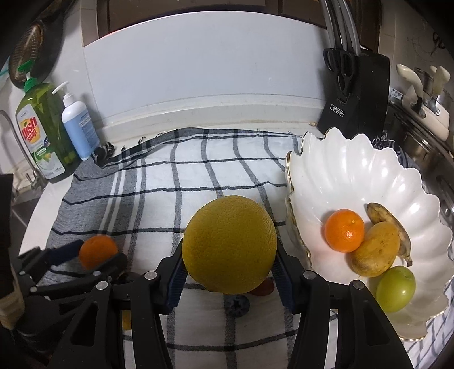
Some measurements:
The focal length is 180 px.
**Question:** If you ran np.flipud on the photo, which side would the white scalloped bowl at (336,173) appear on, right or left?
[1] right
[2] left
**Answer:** [1] right

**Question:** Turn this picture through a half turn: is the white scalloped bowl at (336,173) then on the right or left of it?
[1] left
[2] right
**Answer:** [1] left

